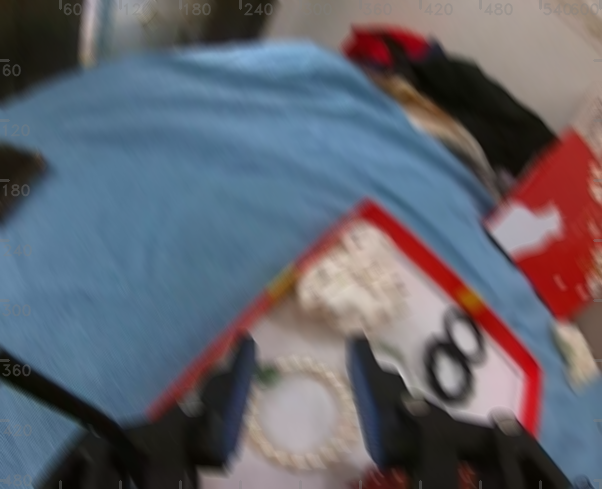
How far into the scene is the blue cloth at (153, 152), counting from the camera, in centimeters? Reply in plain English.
Looking through the camera, the blue cloth at (153, 152) is about 23.1 cm away.
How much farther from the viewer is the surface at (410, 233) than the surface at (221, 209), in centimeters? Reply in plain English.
With the surface at (221, 209) set to zero depth, the surface at (410, 233) sits at 3.8 cm.
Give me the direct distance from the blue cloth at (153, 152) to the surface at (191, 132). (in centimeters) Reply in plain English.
The distance from the blue cloth at (153, 152) to the surface at (191, 132) is 4.7 cm.
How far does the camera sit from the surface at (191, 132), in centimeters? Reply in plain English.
The depth of the surface at (191, 132) is 26.3 cm.
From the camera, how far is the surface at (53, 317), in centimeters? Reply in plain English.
Seen from the camera, the surface at (53, 317) lies at a depth of 12.9 cm.
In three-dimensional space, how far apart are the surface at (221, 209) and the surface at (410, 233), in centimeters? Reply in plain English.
The real-world distance between the surface at (221, 209) and the surface at (410, 233) is approximately 16.0 cm.
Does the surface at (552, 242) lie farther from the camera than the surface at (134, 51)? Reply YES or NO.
NO.
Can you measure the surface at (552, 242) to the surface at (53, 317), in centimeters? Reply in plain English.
The segment joining the surface at (552, 242) and the surface at (53, 317) has a length of 57.0 cm.
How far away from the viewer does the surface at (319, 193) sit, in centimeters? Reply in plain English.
Measured from the camera, the surface at (319, 193) is 28.3 cm away.
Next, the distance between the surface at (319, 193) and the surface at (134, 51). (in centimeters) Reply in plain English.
Going straight from the surface at (319, 193) to the surface at (134, 51) covers 66.6 cm.
